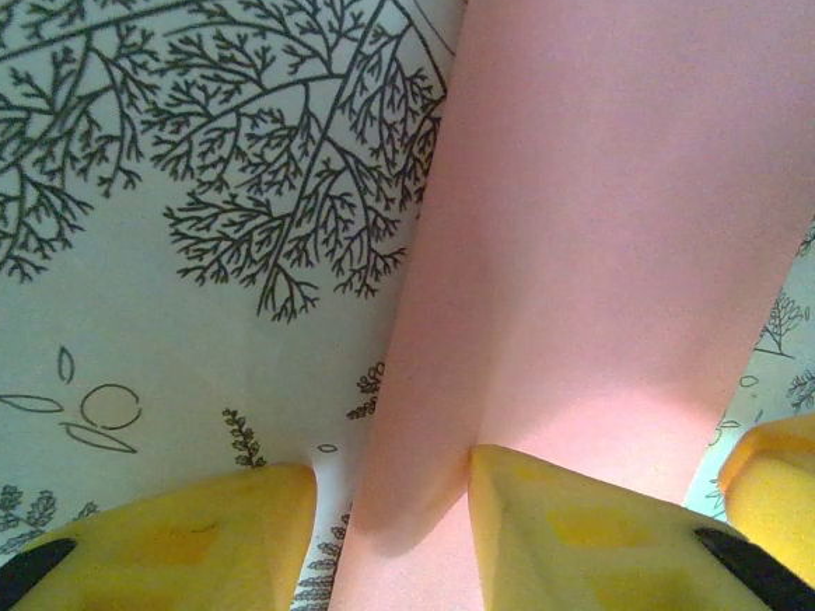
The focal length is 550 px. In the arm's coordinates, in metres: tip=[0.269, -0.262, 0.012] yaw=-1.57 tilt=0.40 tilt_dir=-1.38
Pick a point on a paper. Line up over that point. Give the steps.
Paper: pixel (591, 219)
Where the gripper would land: (382, 475)
Error right in the picture ≈ 0.036 m
Error up in the picture ≈ 0.041 m
Picture right, in the arm's axes = (cos(yaw), sin(yaw)) = (cos(-1.57), sin(-1.57)) = (0.001, -1.000)
Picture up, in the arm's axes = (-sin(yaw), cos(yaw)) = (1.000, 0.001)
Move = error right * picture right + error up * picture up = 0.036 * (0.001, -1.000) + 0.041 * (1.000, 0.001) = (0.041, -0.036) m
Target = tip + move = (0.269, -0.262) + (0.041, -0.036) = (0.310, -0.298) m
Distance to move = sqrt(0.041^2 + (-0.036)^2) = 0.055 m
Lined up before moving (within 0.02 m)? 0.055 >= 0.02, so no
